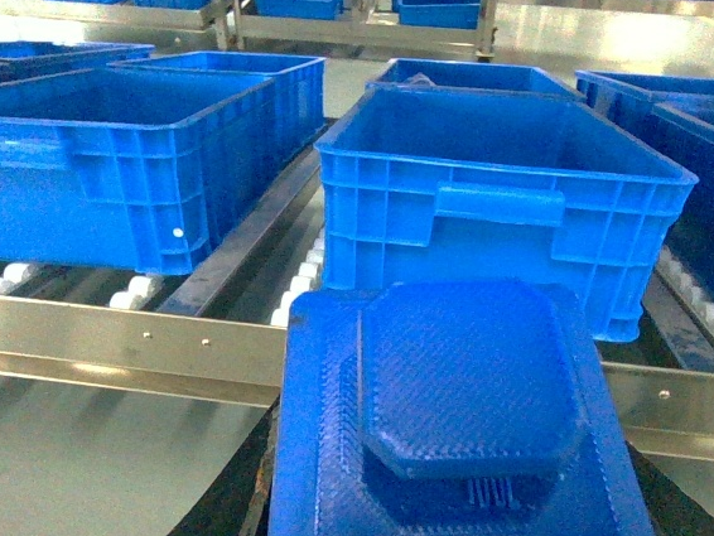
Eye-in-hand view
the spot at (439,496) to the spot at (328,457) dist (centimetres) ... 1.4
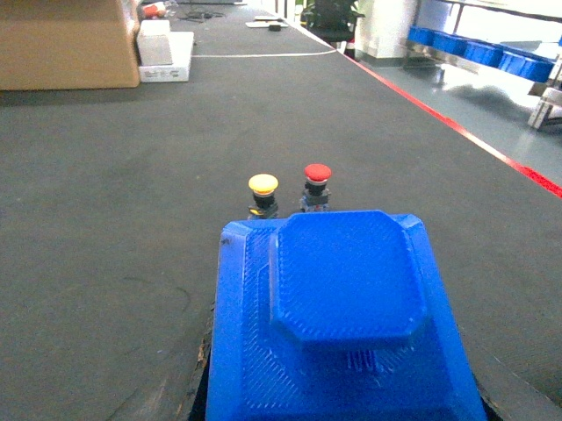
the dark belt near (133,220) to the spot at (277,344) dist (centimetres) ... 53.4
